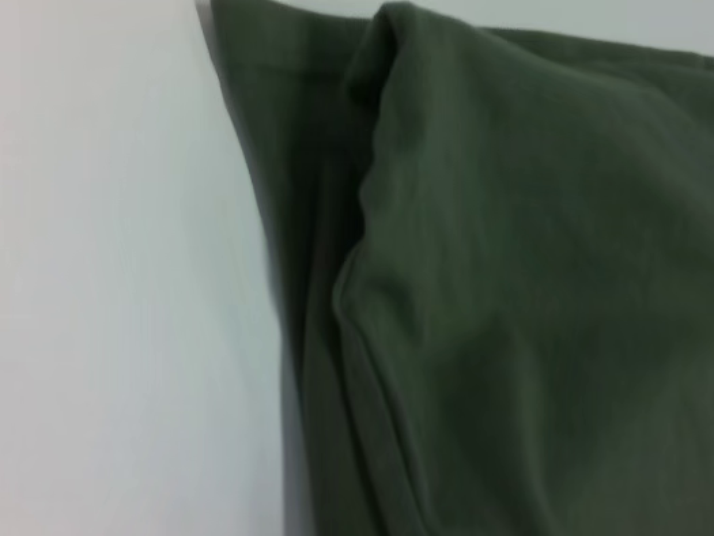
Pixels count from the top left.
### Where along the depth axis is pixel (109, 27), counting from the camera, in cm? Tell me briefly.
The distance from the camera to pixel (109, 27) is 21.8 centimeters.

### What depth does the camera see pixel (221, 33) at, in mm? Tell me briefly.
Pixel (221, 33) is at a depth of 236 millimeters.

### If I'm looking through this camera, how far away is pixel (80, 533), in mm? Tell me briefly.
Looking through the camera, pixel (80, 533) is about 186 millimeters away.

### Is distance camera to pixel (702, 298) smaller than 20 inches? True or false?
true

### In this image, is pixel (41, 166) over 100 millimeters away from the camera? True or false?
true

